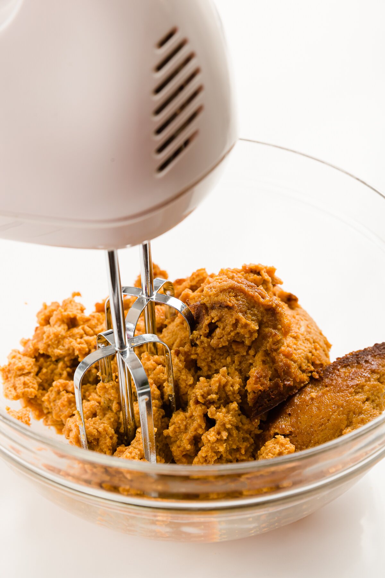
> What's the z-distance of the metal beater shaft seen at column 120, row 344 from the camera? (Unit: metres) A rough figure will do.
0.59 m.
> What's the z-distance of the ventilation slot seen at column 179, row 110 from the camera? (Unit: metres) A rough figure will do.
0.45 m.
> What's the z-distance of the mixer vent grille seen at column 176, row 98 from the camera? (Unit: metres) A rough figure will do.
0.44 m.
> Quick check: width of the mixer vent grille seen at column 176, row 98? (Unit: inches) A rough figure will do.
1 in.
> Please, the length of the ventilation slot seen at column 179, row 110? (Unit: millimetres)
33 mm.
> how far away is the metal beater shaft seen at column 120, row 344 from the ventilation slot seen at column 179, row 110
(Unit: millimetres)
190 mm.
